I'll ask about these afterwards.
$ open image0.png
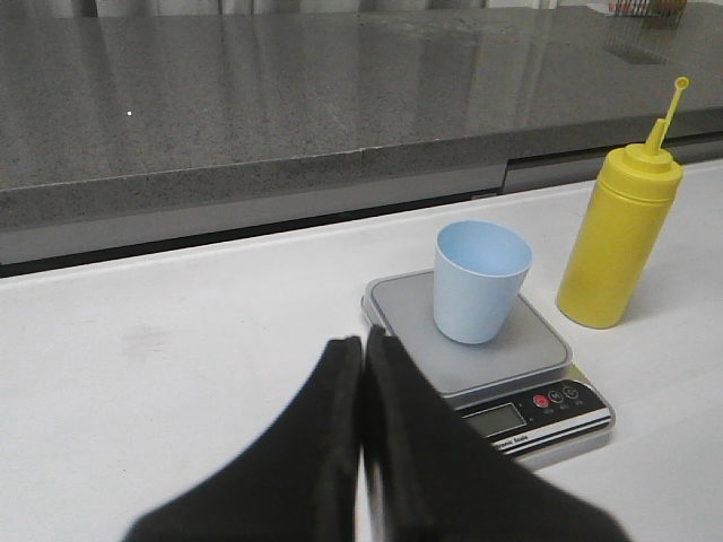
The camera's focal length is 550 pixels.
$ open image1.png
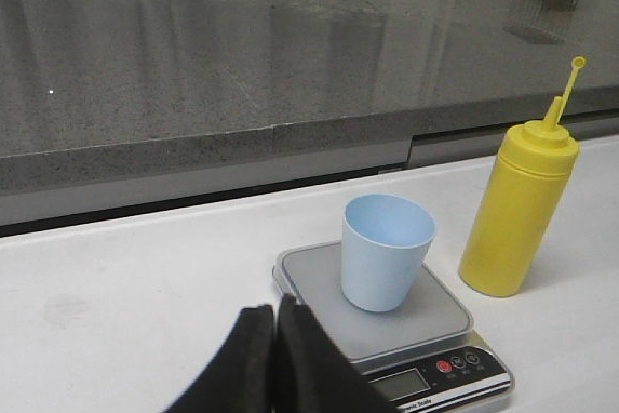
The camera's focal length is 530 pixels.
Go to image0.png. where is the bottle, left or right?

Right

